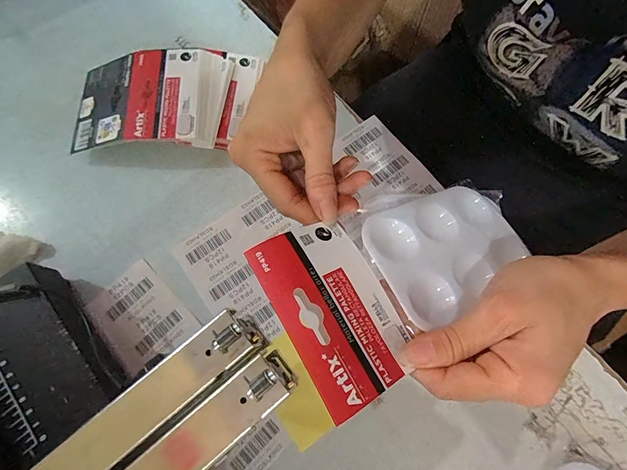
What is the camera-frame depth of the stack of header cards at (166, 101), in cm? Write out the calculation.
Edges: (80, 101), (251, 96)
Physical size across the view ≈ 17.0 cm
Apparent size = √((251 - 80)² + (101 - 96)²) = 171 px
Focal length ≈ 340 px
Depth = focal length × physical size / apparent size = 340 × 17.0 / 171 = 33.8 cm
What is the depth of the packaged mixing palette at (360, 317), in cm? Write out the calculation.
Edges: (289, 338), (506, 220)
Physical size across the view ≈ 16.2 cm
Apparent size = √((506 - 289)² + (338 - 220)²) = 247 px
Depth = focal length × physical size / apparent size = 340 × 16.2 / 247 = 22.3 cm
